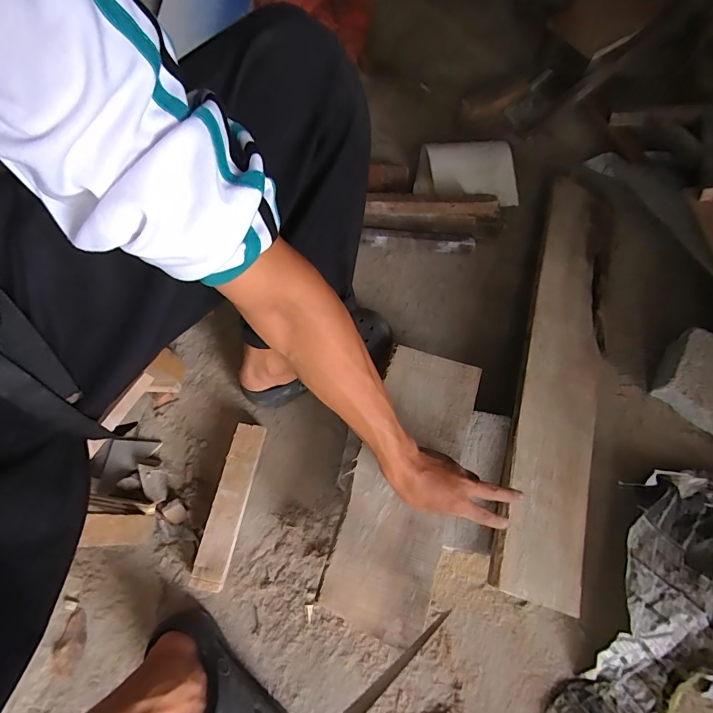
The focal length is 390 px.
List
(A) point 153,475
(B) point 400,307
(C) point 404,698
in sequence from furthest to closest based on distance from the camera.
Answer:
(B) point 400,307
(A) point 153,475
(C) point 404,698

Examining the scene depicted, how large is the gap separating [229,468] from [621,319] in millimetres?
770

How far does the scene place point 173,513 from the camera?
618mm

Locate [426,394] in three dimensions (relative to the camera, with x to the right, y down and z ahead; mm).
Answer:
(109, 59, 602)

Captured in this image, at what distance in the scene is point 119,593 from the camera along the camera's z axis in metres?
0.593

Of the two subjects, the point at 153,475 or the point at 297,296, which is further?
the point at 153,475

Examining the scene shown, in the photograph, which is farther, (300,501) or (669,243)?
(669,243)

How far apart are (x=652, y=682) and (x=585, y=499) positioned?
231mm

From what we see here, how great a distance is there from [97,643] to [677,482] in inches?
35.43

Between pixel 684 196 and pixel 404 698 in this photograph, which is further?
pixel 684 196

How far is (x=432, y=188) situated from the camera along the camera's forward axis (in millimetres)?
815

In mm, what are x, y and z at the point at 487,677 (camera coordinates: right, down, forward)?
(179, 437, 530)

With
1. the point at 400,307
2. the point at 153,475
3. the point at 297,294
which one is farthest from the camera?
the point at 400,307

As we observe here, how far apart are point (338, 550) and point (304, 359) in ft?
1.047

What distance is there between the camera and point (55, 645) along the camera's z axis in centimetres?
56.9

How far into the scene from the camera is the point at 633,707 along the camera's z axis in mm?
508

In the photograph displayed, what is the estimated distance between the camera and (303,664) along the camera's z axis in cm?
54.6

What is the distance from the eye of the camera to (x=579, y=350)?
2.204 ft

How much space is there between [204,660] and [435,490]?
0.369m

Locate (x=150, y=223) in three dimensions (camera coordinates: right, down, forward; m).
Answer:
(-0.109, -0.071, 0.207)

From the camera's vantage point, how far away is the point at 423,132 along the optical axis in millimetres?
906

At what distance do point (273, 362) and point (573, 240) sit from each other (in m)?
0.593

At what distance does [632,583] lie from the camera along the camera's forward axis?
53.0cm
